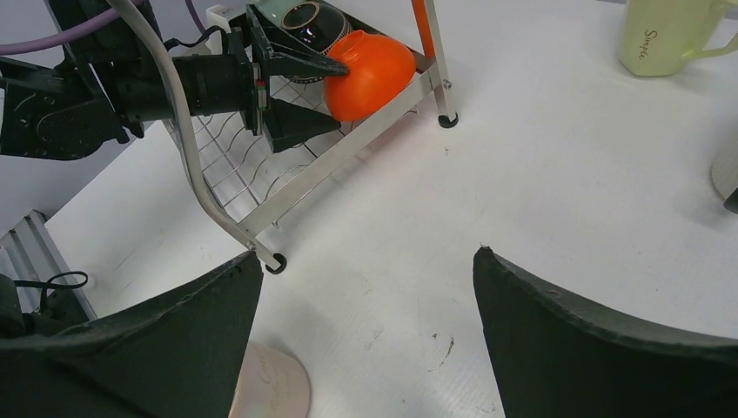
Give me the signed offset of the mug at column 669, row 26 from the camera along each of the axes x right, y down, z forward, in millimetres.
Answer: (272, -168, 337)
